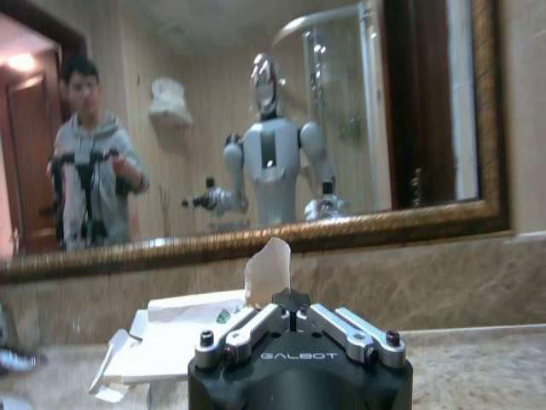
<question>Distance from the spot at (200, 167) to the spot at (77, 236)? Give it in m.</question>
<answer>about 0.823 m</answer>
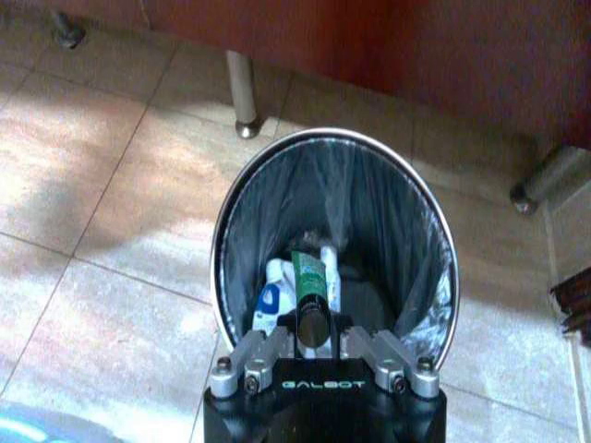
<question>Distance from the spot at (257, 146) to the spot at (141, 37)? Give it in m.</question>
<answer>about 0.419 m</answer>
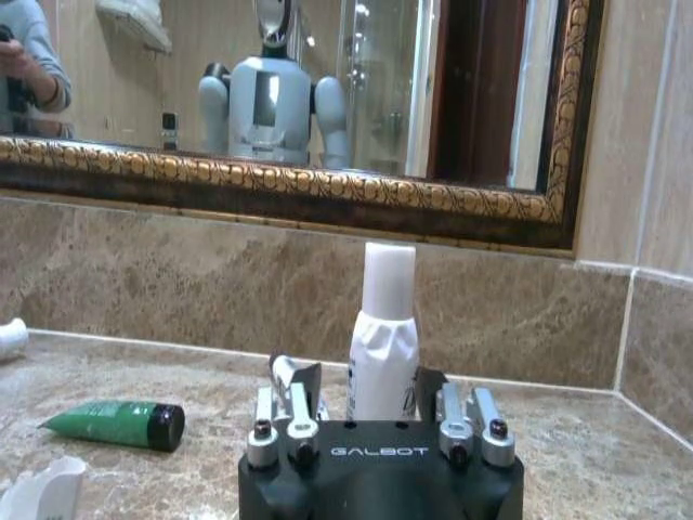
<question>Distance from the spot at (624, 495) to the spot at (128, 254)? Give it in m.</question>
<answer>about 0.533 m</answer>
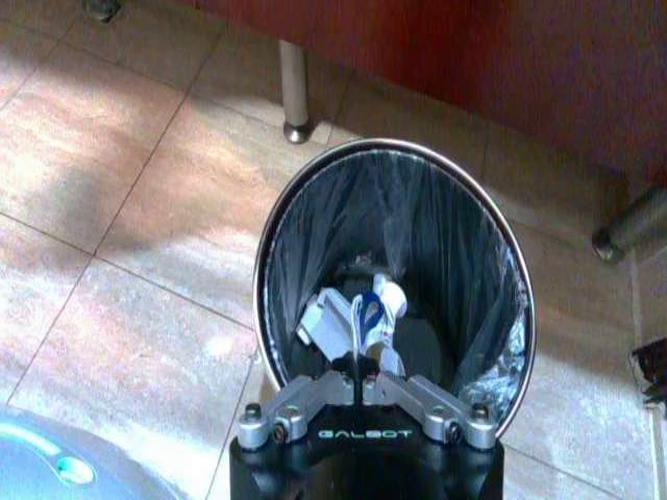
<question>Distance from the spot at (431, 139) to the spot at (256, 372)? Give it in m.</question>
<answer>about 0.485 m</answer>
